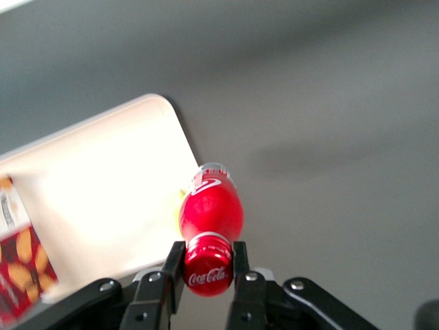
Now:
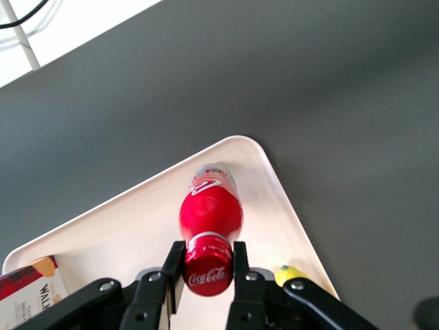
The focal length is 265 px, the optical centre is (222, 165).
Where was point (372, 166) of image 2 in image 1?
[255, 132]
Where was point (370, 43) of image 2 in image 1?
[264, 38]
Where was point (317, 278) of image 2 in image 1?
hidden
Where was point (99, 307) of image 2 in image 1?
on the gripper
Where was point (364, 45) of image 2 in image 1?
[259, 39]
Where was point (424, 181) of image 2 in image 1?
[289, 146]
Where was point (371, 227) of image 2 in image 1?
[250, 176]
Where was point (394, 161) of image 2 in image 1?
[271, 130]
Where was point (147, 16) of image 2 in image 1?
out of view
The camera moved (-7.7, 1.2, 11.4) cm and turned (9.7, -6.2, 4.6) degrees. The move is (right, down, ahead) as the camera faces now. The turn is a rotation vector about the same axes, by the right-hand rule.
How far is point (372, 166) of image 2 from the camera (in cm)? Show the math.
Match in image 1: (255, 132)
Lens distortion: small
Without the rotation = (255, 132) rotated by (-9.7, 6.2, -4.6) degrees = (283, 173)
Disparity in x = 283 − 372 = -89 px
Pixels from centre = 283 − 222 = 61 px
Depth = (focal length × move right − pixels from centre × move ahead) / disparity = (265 × (-7.7) − 61 × 11.4) / (-89) = (-2040.5 − 695.4) / (-89) = -2735.9 / (-89) = 30.7 cm
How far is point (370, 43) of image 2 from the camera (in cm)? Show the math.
Match in image 1: (264, 38)
Lens distortion: small
Without the rotation = (264, 38) rotated by (-9.7, 6.2, -4.6) degrees = (282, 84)
Disparity in x = 282 − 370 = -88 px
Pixels from centre = 282 − 222 = 60 px
Depth = (focal length × move right − pixels from centre × move ahead) / disparity = (265 × (-7.7) − 60 × 11.4) / (-88) = (-2040.5 − 684) / (-88) = -2724.5 / (-88) = 31.0 cm
